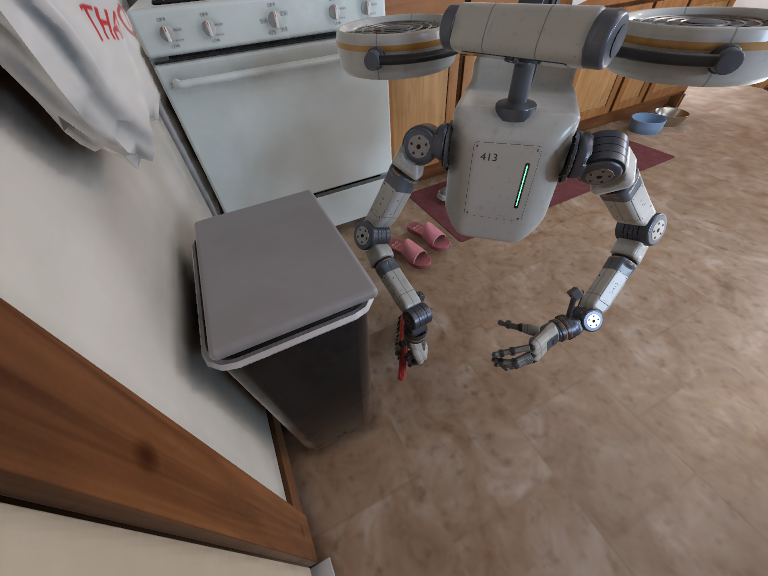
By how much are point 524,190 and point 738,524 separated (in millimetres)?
891

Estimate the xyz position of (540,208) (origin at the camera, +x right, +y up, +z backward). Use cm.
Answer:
(36.2, 18.4, -73.3)

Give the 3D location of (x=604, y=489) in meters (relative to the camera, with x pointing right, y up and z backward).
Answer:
(0.537, -0.490, -0.772)

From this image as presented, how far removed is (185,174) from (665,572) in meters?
1.64

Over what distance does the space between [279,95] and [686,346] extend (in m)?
1.57

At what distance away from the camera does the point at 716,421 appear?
33.98 inches

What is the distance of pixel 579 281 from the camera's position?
4.079 ft

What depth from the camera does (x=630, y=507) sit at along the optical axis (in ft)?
2.44

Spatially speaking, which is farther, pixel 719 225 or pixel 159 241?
pixel 719 225

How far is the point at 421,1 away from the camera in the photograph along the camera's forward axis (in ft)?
3.99

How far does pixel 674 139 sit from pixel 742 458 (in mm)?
2091

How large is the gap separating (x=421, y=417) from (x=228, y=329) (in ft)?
2.12

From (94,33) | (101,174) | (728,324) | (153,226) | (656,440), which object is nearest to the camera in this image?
(94,33)

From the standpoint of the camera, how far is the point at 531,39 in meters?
0.50

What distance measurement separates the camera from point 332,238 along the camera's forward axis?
596mm

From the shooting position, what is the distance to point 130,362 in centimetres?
33.6

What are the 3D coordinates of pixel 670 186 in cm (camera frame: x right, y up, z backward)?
(150.5, 53.3, -166.7)

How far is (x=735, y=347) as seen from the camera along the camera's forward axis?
1.01 m

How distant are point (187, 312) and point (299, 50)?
3.057ft

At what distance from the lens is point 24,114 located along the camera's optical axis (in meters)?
0.32

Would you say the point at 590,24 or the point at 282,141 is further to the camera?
the point at 282,141

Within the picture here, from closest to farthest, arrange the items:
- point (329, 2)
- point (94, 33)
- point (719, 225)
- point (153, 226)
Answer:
point (94, 33) < point (153, 226) < point (329, 2) < point (719, 225)
